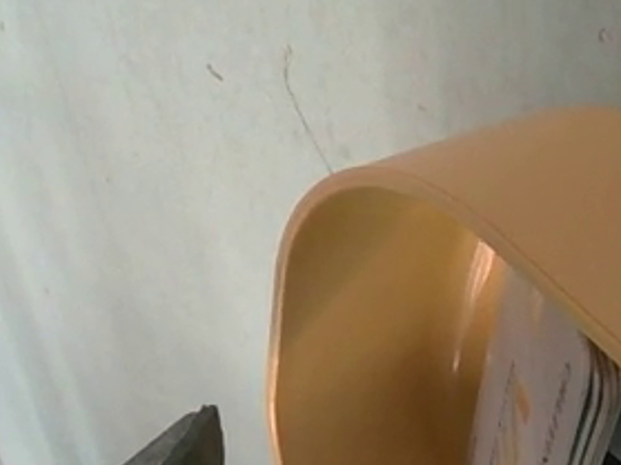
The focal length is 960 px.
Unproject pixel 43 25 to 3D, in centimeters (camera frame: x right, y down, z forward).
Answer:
(-8.8, -6.8, 33.5)

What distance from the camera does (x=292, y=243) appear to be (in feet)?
0.46

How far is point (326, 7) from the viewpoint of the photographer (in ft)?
0.63

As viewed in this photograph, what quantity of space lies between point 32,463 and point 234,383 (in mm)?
431

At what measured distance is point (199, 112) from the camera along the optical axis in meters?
0.26

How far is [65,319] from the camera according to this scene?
451 mm

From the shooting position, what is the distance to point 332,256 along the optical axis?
147 mm

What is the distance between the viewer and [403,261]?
0.15 m

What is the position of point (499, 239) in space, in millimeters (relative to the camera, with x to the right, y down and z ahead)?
(21, 1, 106)

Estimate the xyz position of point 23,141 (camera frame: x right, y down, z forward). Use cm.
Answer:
(-11.6, -3.6, 40.7)

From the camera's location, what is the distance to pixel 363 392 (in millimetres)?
169

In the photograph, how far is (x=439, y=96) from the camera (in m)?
0.17

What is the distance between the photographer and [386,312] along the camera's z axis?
0.530 ft
